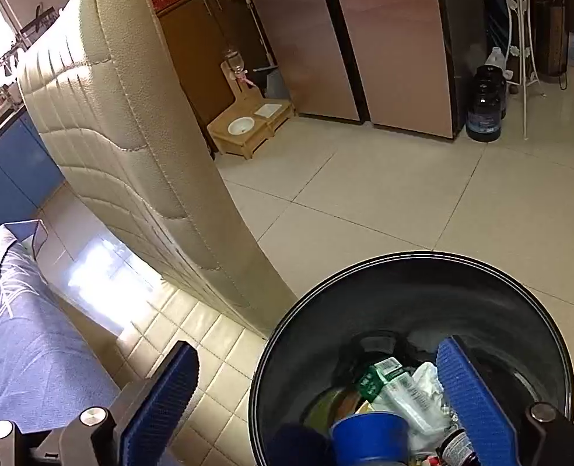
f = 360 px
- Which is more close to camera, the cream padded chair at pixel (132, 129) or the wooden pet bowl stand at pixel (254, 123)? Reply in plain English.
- It's the cream padded chair.
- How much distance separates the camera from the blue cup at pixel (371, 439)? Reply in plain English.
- About 11.4 inches.
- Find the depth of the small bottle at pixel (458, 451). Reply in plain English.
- Maybe 11.6 inches.
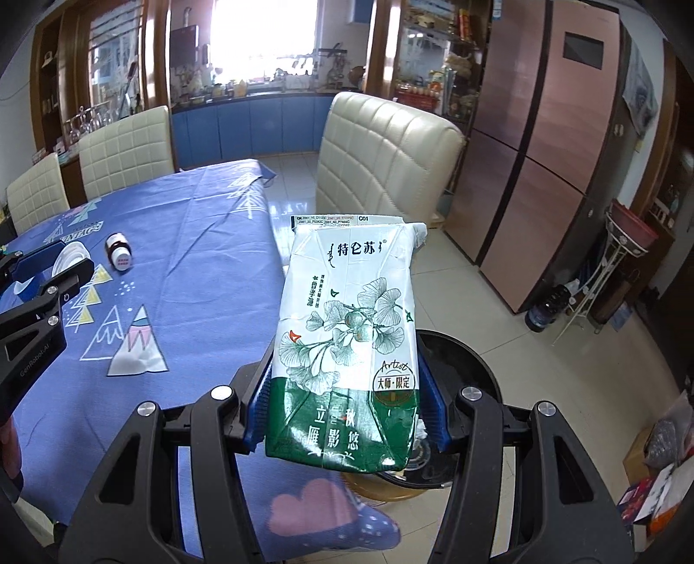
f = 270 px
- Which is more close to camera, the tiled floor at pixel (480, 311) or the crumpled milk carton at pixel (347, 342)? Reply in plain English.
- It's the crumpled milk carton.
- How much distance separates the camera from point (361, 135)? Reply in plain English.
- About 17.2 inches.
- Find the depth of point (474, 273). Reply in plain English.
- Maybe 61.4 inches.
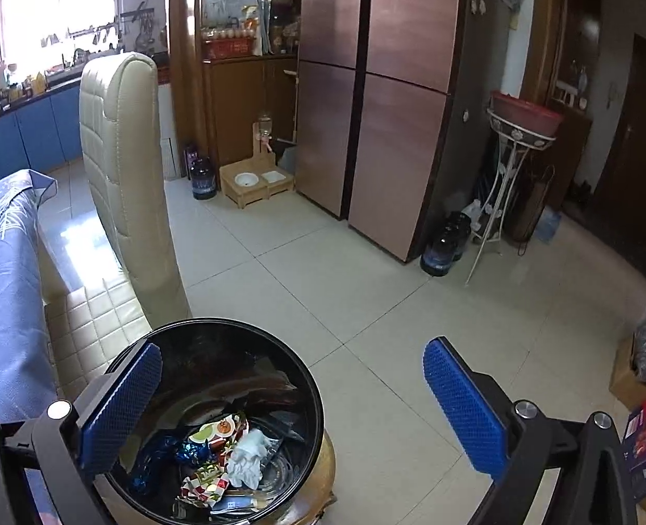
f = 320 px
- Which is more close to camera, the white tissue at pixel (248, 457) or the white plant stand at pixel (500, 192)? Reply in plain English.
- It's the white tissue.
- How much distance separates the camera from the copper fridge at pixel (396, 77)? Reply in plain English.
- About 41.9 inches.
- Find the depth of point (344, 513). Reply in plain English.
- Maybe 27.0 inches.
